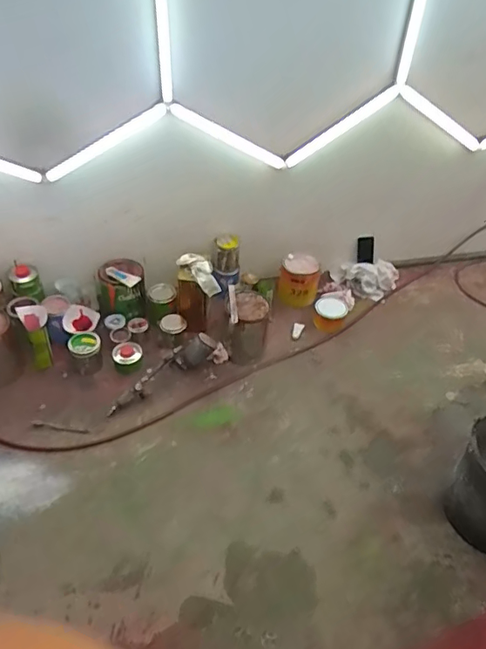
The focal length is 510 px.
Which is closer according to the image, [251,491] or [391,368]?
[251,491]

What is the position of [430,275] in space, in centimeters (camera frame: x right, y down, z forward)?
(87.2, -22.9, 237.9)

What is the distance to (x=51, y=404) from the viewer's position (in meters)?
1.83

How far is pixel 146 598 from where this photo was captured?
4.294ft

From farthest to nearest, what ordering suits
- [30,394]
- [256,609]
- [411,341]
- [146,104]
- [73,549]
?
[411,341] > [30,394] > [146,104] > [73,549] > [256,609]

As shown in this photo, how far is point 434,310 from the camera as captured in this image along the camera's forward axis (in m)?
2.18

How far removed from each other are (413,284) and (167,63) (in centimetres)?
139.6

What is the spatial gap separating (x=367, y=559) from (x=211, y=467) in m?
0.50

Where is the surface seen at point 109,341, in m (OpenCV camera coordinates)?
(-0.486, 0.062, 1.861)

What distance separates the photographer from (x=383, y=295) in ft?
7.42

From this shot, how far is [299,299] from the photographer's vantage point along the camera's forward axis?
83.26 inches

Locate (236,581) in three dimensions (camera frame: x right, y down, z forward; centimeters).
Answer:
(-1.7, 66.9, 133.6)

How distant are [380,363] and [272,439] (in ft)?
1.75

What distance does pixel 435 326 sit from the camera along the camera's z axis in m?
2.09

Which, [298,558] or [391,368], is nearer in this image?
[298,558]

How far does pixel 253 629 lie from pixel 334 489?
0.50 metres

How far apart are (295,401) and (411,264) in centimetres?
100.6

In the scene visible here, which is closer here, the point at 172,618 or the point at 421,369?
the point at 172,618

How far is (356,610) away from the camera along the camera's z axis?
129.0 centimetres

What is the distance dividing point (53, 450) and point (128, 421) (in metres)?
0.24

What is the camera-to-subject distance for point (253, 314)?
1758 millimetres

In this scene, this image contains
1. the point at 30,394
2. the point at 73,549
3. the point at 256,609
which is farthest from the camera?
the point at 30,394

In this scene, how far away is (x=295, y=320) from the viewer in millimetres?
2075
